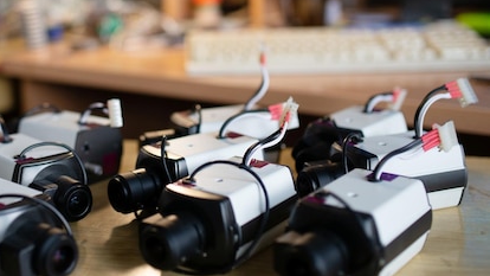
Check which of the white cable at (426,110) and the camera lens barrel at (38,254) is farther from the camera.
the white cable
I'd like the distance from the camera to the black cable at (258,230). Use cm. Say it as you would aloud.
ninety-two centimetres
